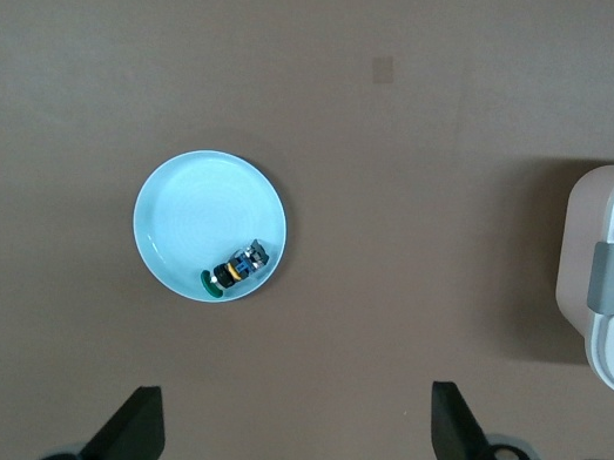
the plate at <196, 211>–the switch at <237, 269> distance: 9.2 cm
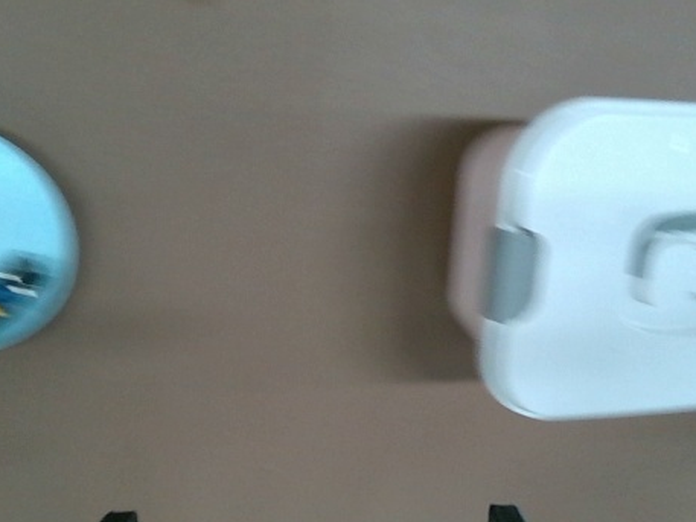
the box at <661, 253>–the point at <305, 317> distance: 30.1 cm
